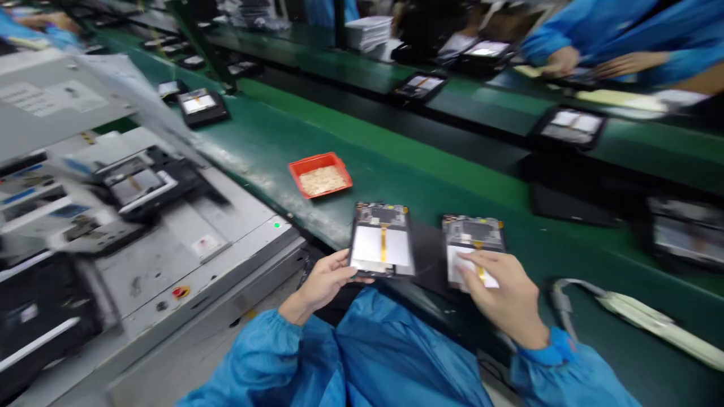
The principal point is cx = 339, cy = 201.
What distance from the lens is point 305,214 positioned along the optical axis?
465 mm

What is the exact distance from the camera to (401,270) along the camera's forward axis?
1.024 ft

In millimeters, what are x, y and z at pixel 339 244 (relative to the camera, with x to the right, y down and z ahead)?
(-1, 125, 396)

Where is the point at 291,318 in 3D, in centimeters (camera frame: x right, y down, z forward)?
(-7.3, 23.4, 27.1)

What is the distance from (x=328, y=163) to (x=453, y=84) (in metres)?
0.785

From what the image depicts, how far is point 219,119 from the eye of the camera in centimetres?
66.6

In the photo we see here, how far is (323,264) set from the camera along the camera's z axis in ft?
1.020

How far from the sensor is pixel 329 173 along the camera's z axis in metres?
0.499

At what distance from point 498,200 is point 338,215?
1.237ft

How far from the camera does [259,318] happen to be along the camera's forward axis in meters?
0.289

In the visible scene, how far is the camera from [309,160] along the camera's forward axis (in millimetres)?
468

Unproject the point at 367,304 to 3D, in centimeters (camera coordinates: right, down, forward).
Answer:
(7.3, 35.7, 47.2)

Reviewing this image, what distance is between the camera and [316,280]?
0.285 metres

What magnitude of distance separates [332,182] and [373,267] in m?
0.291

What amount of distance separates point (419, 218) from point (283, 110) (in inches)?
28.27

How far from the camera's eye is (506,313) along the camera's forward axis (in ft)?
0.739

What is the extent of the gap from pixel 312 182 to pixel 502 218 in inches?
18.23
